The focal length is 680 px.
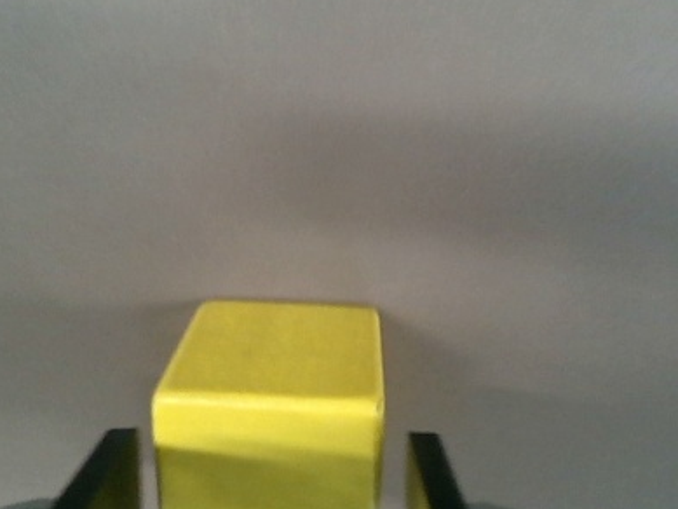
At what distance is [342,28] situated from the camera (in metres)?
0.16

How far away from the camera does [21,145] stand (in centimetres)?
17.4

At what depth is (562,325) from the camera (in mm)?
188

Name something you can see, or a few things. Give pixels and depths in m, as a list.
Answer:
- yellow block (269, 441): 0.146 m

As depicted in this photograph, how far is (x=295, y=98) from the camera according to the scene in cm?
16.8

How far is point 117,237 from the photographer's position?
182 mm

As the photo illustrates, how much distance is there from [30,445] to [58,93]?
0.357ft

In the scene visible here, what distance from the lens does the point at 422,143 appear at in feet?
0.56

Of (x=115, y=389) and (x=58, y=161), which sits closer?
(x=58, y=161)

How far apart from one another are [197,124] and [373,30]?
50 millimetres

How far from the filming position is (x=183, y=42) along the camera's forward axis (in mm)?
164

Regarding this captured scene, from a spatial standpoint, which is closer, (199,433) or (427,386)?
(199,433)

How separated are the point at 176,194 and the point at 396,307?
67mm

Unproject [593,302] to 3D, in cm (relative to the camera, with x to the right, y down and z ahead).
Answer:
(6.9, 1.3, 18.5)

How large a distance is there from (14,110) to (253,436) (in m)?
0.10

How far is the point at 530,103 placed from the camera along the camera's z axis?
0.550 ft

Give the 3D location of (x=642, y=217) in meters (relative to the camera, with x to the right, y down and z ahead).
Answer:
(0.079, -0.010, 0.177)
